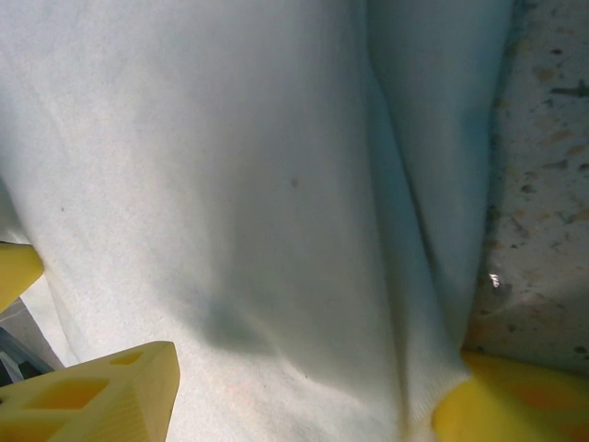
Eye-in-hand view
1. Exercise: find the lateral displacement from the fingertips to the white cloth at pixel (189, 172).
3.7 centimetres left
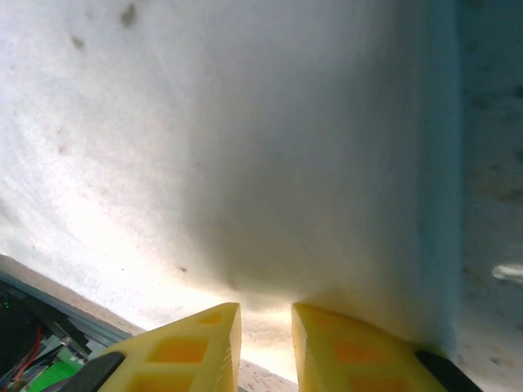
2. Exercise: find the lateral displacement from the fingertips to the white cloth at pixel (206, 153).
1.5 centimetres left
